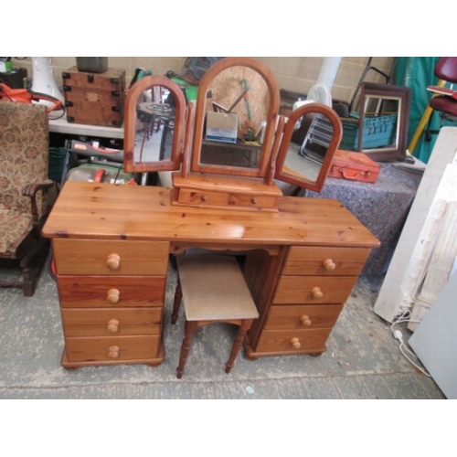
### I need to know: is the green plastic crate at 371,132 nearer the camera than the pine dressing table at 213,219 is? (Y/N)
N

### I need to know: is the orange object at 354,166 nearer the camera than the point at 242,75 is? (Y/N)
N

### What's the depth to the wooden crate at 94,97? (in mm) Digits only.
2608

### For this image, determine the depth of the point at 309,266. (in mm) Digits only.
1939

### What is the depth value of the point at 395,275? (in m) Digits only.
2.516

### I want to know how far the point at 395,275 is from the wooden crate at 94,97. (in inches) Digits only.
82.0

